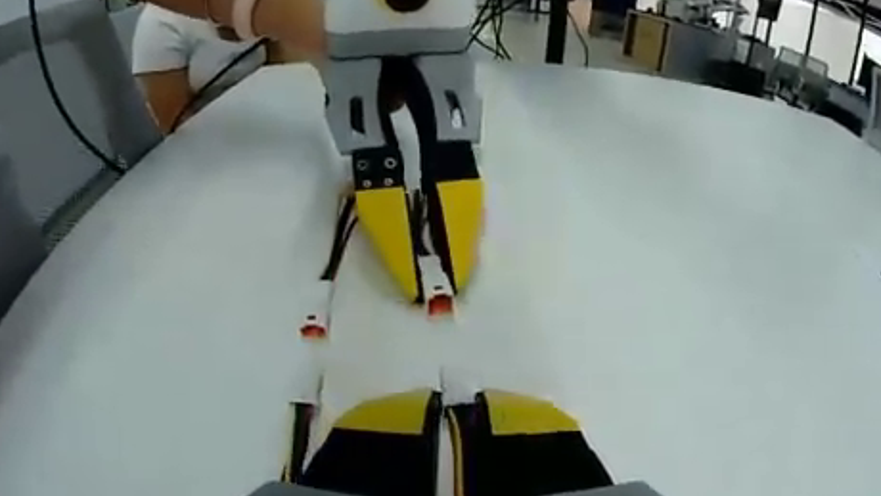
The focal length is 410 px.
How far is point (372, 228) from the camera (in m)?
0.165
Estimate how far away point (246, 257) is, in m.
0.183
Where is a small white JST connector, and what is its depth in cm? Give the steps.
Location: (437, 290)
Opposite edges: (431, 256), (441, 314)
Apparent size = sqrt((441 - 431)^2 + (314 - 256)^2) = 59 px
Actual size: about 2.5 cm
Distance = focal length * actual size / apparent size = 410 * 2.5 / 59 = 17.4 cm
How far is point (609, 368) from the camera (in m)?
0.136
